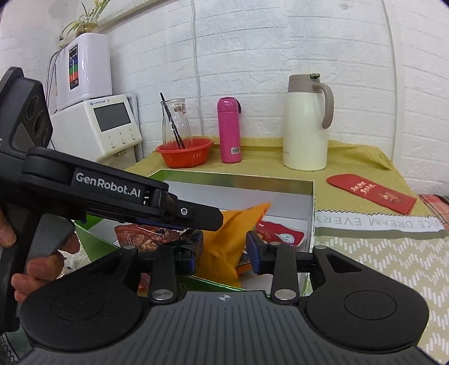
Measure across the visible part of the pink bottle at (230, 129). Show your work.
Actual size ≈ 6.3 cm
Opposite edges: (218, 130), (239, 129)
Apparent size = √((239 - 218)² + (130 - 129)²) = 21 px
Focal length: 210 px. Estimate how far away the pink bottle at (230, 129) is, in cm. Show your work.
Distance from the camera = focal length · actual size / apparent size = 210 · 6.3 / 21 = 63.0 cm
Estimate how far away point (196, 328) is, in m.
0.04
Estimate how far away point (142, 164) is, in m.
0.71
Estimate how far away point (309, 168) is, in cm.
53.0
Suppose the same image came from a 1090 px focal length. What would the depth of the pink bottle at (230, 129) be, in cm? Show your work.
Distance from the camera = focal length · actual size / apparent size = 1090 · 6.3 / 21 = 327.0 cm
